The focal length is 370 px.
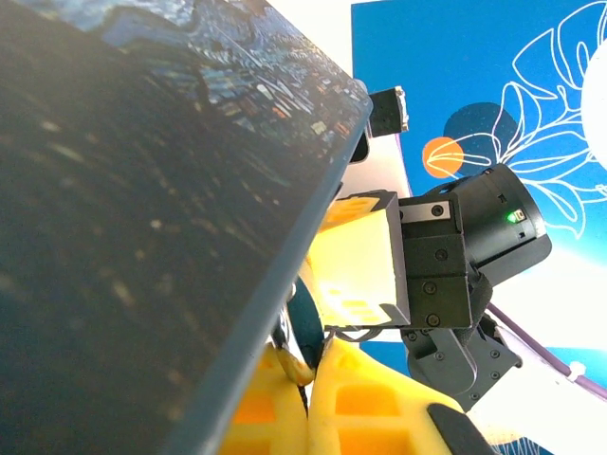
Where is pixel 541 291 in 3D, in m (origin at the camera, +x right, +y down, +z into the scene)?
(0.380, 0.103, 0.592)

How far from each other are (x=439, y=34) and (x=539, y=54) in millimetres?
141

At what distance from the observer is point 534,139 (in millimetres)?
546

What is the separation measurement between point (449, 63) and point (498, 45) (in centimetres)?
7.0

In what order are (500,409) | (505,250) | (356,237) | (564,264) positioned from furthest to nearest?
(564,264)
(500,409)
(505,250)
(356,237)

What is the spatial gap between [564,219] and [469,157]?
0.564 feet

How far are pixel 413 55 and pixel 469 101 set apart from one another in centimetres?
10.8

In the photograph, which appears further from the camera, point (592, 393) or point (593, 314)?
point (593, 314)

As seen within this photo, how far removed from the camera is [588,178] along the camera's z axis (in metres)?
0.545

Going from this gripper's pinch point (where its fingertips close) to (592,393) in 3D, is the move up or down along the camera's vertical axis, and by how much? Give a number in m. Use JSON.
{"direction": "down", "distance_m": 0.094}

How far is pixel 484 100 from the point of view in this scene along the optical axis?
1.795ft

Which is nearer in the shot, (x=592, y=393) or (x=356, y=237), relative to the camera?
(x=356, y=237)

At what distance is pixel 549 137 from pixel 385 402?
0.607 m

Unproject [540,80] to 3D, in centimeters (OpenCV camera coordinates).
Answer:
(33.9, -21.1, 52.9)

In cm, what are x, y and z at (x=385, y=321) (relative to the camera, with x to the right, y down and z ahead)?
(3.2, 3.7, 14.7)

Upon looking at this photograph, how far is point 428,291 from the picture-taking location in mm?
176

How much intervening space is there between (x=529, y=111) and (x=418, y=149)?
16.4cm

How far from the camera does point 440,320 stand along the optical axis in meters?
0.172

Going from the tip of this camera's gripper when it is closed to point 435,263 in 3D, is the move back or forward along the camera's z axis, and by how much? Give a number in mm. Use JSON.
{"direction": "forward", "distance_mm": 84}

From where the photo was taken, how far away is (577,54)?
1.689ft

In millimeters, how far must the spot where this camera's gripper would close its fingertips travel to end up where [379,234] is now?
57

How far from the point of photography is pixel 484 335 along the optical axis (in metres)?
0.269

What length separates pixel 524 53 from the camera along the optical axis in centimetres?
52.6

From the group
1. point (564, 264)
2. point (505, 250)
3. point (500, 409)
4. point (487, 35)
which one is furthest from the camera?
point (564, 264)

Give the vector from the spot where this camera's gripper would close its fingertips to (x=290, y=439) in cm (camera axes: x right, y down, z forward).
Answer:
(-0.4, -0.3, -3.9)

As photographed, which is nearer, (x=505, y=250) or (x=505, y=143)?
(x=505, y=250)

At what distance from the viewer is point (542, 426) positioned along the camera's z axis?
0.882ft
